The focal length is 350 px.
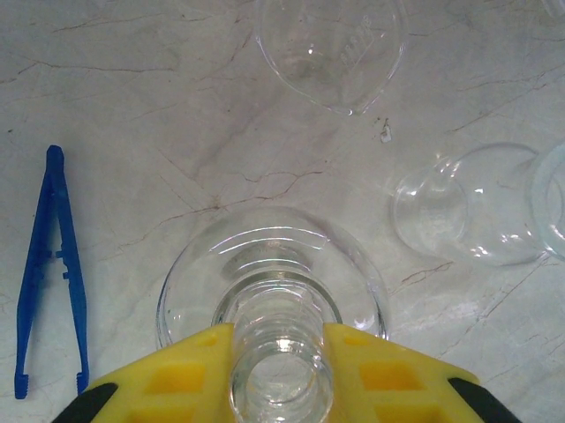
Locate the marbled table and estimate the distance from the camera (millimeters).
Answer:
[177, 132], 159 millimeters

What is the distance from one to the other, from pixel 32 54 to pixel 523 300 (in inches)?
10.26

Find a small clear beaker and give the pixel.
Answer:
(331, 53)

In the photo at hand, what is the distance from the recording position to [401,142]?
0.168m

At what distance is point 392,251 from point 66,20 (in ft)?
0.606

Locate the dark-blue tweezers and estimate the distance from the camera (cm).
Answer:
(33, 272), 14.7 cm

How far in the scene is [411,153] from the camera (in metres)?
0.169

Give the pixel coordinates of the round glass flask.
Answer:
(274,264)

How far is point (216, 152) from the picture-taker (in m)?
0.160

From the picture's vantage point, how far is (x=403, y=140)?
0.553 ft

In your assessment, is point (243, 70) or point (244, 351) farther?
point (243, 70)

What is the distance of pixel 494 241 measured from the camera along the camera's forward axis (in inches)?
6.74

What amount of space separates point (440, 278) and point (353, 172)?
0.221 feet

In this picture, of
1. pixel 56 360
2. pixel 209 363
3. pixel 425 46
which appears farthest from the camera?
pixel 425 46

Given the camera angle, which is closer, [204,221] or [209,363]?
[209,363]

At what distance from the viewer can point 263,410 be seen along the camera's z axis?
0.088 m

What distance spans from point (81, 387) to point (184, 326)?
0.052 m

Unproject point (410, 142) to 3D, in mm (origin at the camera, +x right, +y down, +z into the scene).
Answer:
(65, -34, 169)

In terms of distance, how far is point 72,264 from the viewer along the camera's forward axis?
15.1 centimetres

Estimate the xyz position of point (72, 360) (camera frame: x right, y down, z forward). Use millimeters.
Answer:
(-90, 66, 151)

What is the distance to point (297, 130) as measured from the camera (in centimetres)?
16.4
